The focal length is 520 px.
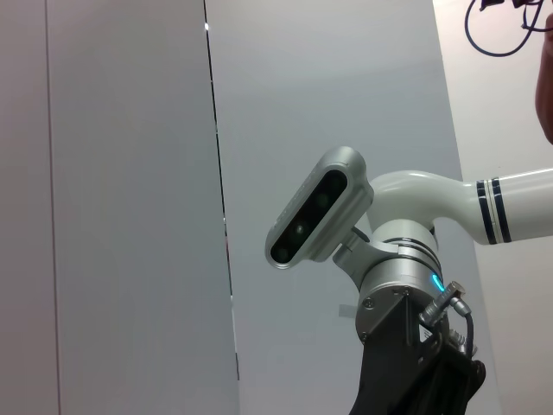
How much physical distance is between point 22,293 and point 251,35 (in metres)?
0.646

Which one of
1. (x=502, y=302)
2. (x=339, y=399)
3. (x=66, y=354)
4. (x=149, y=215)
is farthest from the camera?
(x=502, y=302)

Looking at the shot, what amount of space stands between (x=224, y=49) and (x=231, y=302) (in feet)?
1.516

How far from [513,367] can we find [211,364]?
3.081 feet

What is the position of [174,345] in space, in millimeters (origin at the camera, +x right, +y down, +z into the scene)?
(-133, 189, 734)

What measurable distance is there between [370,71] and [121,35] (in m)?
0.417

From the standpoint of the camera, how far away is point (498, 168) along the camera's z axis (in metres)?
1.415

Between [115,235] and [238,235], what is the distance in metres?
0.336

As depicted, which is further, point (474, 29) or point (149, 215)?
point (474, 29)

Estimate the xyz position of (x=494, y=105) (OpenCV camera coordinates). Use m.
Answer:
(0.598, -0.278, 1.420)

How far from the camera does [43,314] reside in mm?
511

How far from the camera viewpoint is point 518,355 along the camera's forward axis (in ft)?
4.569

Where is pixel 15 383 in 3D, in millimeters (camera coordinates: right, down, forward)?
(-224, 153, 467)

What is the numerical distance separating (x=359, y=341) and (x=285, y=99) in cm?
43.8

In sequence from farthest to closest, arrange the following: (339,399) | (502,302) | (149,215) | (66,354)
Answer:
1. (502,302)
2. (339,399)
3. (149,215)
4. (66,354)

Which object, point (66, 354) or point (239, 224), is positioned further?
point (239, 224)

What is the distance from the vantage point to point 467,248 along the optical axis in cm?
83.9

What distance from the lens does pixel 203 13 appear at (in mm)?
1004

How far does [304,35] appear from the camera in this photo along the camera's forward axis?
940 millimetres

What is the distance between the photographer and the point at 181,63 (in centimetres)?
88.4

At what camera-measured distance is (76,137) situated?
598mm

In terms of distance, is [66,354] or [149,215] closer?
[66,354]

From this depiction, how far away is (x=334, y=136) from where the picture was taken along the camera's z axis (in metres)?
0.915
